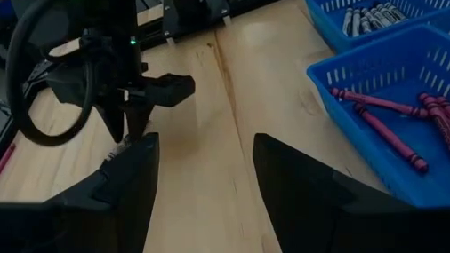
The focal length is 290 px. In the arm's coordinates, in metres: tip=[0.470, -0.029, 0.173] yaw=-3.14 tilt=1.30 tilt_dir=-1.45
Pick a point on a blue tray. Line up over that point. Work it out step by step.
Blue tray: at (409, 64)
Spot straight below the gripper: below the picture
Error right in the picture ≈ 0.171 m
Error up in the picture ≈ 0.168 m
Picture right, in the arm's axes = (cos(yaw), sin(yaw)) = (cos(-3.14), sin(-3.14)) = (-1.000, -0.002)
Picture up, in the arm's axes = (-sin(yaw), cos(yaw)) = (0.002, -1.000)
Move = error right × picture right + error up × picture up = 0.171 × (-1.000, -0.002) + 0.168 × (0.002, -1.000) = (-0.171, -0.168) m
Target = tip + move = (0.470, -0.029) + (-0.171, -0.168) = (0.299, -0.197) m
Distance to move = √((-0.171)² + (-0.168)²) = 0.240 m
Lined up before the move (within 0.02 m)? 0.240 ≥ 0.02, so no
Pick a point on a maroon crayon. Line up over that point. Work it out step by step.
Maroon crayon: at (399, 146)
Spot straight below the gripper: below the picture
Error right in the picture ≈ 0.121 m
Error up in the picture ≈ 0.091 m
Picture right, in the arm's axes = (cos(yaw), sin(yaw)) = (cos(-3.14), sin(-3.14)) = (-1.000, -0.002)
Picture up, in the arm's axes = (-sin(yaw), cos(yaw)) = (0.002, -1.000)
Move = error right × picture right + error up × picture up = 0.121 × (-1.000, -0.002) + 0.091 × (0.002, -1.000) = (-0.121, -0.091) m
Target = tip + move = (0.470, -0.029) + (-0.121, -0.091) = (0.349, -0.120) m
Distance to move = √((-0.121)² + (-0.091)²) = 0.151 m
Lined up before the move (within 0.02 m)? 0.151 ≥ 0.02, so no
